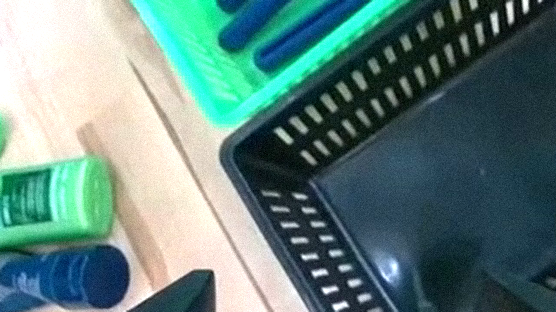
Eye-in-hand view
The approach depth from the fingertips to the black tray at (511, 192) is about 0.111 m.
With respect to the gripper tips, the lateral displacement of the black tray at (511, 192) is 0.072 m right.
